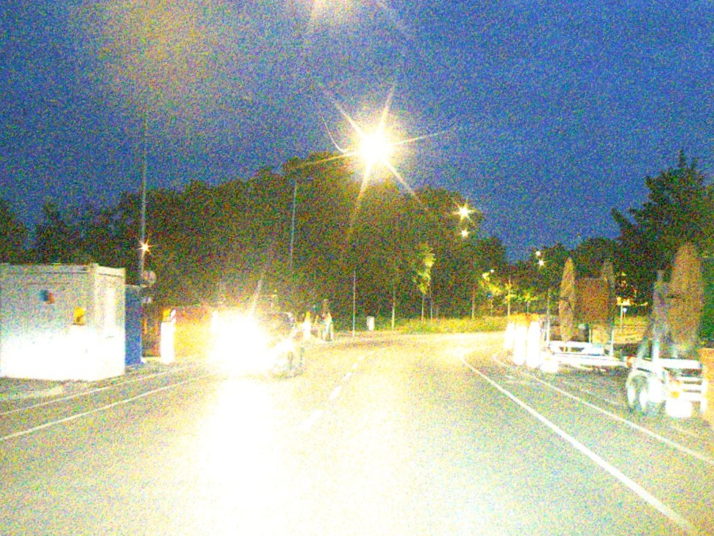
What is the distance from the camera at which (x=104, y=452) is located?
13.3m

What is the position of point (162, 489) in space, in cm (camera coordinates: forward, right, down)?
(1065, -174, 189)

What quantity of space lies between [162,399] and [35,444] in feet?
21.7

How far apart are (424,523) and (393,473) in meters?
2.67

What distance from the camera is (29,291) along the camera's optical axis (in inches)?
1088

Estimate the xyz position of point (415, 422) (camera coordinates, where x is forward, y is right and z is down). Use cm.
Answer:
(1639, 80, 204)

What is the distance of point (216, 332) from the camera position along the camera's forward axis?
46073mm

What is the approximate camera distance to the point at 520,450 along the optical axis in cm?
1331

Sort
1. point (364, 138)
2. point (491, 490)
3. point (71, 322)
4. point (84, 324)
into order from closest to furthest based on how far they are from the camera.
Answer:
1. point (491, 490)
2. point (84, 324)
3. point (71, 322)
4. point (364, 138)

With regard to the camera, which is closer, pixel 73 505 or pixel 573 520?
pixel 573 520

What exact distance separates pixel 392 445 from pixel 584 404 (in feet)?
25.7

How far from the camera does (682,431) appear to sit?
54.0ft

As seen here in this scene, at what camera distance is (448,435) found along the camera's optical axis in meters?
14.8

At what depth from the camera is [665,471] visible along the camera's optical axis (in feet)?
39.3

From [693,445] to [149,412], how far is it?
26.8 feet

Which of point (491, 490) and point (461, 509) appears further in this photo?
point (491, 490)

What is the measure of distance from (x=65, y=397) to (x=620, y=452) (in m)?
11.2

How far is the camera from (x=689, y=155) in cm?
6716

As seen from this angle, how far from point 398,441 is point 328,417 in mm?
3158

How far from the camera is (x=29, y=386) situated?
74.5 feet

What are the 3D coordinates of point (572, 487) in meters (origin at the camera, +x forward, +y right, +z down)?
(10.65, 1.95, 1.90)

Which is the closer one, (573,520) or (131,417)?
(573,520)

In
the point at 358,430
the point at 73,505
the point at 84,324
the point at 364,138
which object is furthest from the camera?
the point at 364,138
